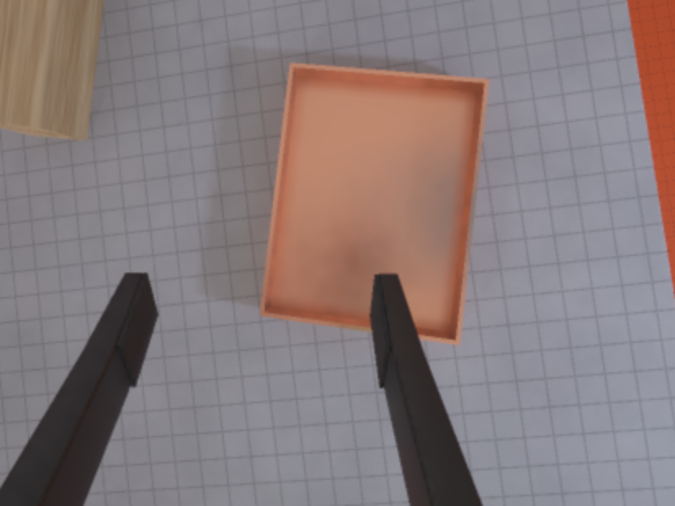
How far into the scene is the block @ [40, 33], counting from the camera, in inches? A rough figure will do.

Around 12 in.

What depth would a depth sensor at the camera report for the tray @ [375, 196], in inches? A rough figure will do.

Around 15 in.

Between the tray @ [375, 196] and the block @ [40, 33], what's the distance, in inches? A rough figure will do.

Around 11 in.

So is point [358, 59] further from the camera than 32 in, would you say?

No.

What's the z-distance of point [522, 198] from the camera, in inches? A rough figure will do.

Around 15 in.

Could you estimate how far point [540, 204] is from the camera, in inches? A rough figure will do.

Around 15 in.

